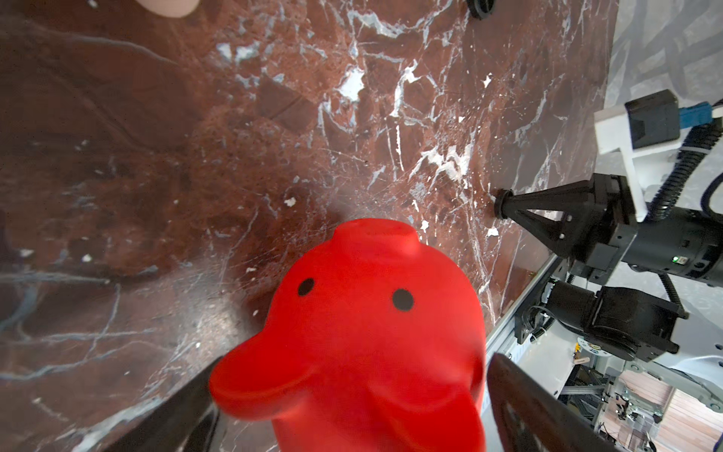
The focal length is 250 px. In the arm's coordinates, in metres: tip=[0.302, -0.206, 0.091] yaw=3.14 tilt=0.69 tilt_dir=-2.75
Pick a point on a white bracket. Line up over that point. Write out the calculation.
White bracket: at (614, 133)
Going straight down, the gripper lands at: (282, 288)
Error right in the picture ≈ 0.247 m
Error up in the picture ≈ 0.091 m
Picture right, in the arm's axes = (cos(yaw), sin(yaw)) = (cos(3.14), sin(3.14)) = (-1.000, 0.002)
Picture up, in the arm's axes = (-sin(yaw), cos(yaw)) = (-0.002, -1.000)
Move = error right × picture right + error up × picture up = 0.247 × (-1.000, 0.002) + 0.091 × (-0.002, -1.000) = (-0.247, -0.091) m
Goal = tip + move = (0.302, -0.206) + (-0.247, -0.091) = (0.055, -0.297) m
Distance to move = √((-0.247)² + (-0.091)²) = 0.263 m
Lined up before moving (within 0.02 m)? 0.263 ≥ 0.02, so no
